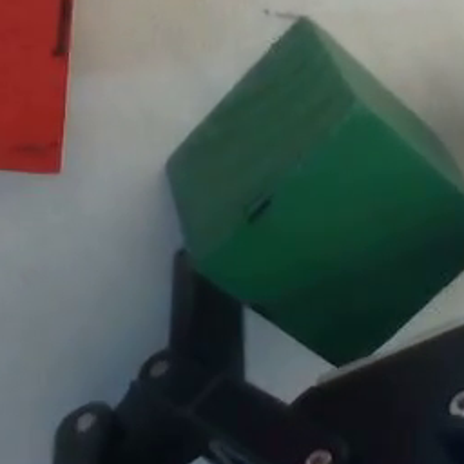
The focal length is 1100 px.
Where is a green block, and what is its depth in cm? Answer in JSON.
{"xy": [325, 205], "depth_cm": 22.7}
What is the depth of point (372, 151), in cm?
22.2
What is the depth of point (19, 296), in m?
0.285
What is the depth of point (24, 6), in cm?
19.1
